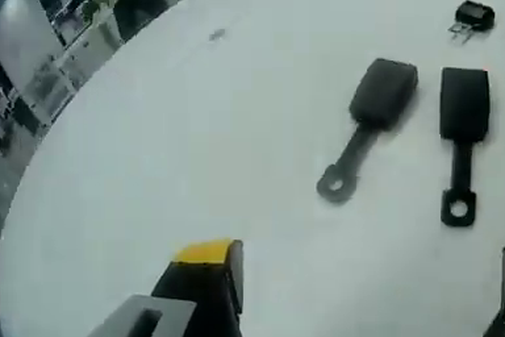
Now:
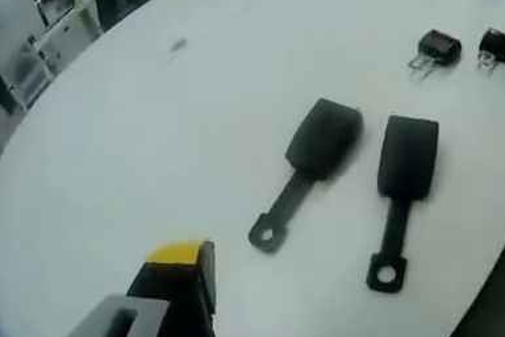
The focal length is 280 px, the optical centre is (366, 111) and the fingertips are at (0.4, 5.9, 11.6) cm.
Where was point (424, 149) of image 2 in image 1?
[478, 98]
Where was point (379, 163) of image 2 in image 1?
[439, 110]
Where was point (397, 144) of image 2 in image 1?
[454, 91]
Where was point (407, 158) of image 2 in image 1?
[462, 106]
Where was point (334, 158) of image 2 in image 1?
[395, 110]
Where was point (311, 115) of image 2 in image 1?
[369, 72]
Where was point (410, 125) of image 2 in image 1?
[464, 75]
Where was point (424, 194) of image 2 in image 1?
[483, 135]
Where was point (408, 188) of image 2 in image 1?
[468, 134]
